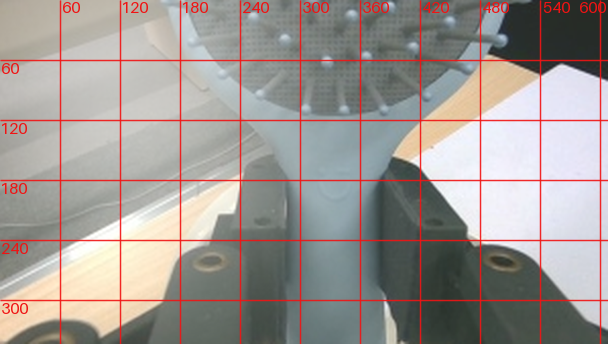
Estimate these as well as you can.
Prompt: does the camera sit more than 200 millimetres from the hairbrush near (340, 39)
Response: no

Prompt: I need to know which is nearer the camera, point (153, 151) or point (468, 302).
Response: point (468, 302)

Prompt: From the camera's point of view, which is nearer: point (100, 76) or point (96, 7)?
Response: point (96, 7)

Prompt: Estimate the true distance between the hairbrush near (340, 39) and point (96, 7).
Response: 1449 millimetres

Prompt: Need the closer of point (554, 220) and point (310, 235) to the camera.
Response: point (310, 235)

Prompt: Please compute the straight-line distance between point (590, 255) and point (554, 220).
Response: 33 millimetres

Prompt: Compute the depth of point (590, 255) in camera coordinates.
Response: 299 millimetres

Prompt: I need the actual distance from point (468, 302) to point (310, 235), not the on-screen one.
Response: 36 millimetres

